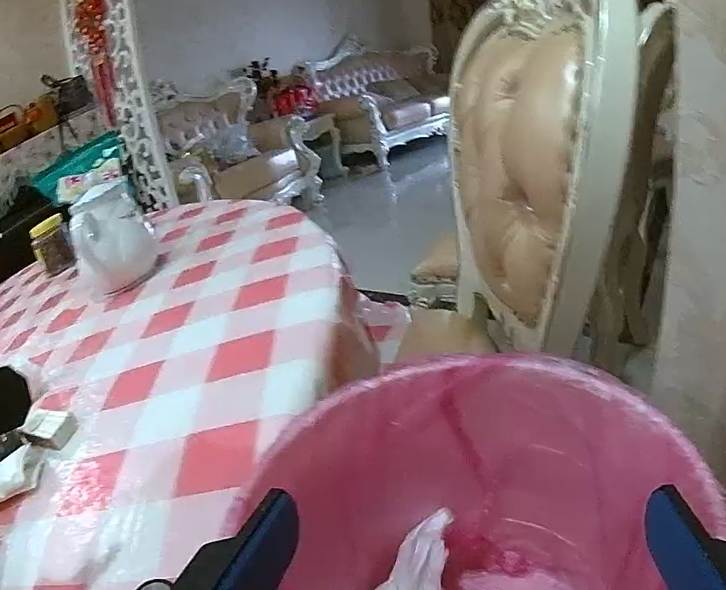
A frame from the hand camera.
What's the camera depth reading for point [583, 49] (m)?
0.382
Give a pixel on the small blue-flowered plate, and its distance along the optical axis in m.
Not visible
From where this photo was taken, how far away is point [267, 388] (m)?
0.337
